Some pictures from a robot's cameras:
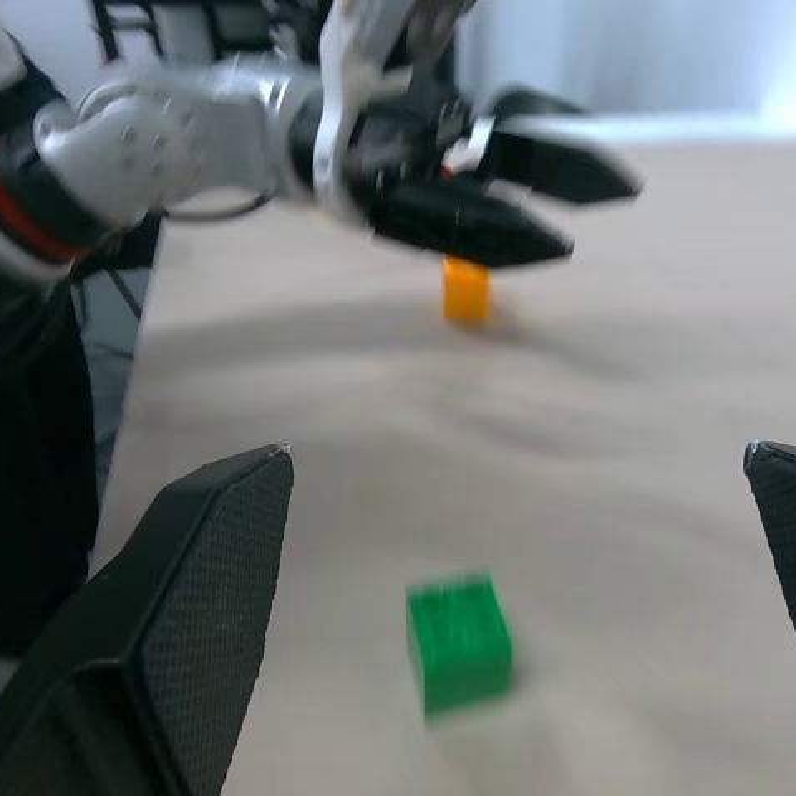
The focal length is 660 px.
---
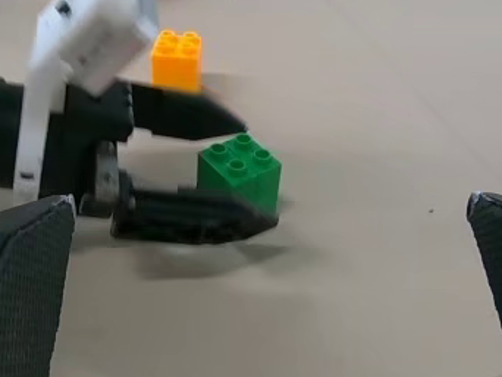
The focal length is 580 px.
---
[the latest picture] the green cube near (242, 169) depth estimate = 0.271 m
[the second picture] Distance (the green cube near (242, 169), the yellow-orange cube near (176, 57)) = 0.119 m
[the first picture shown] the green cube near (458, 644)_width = 0.032 m
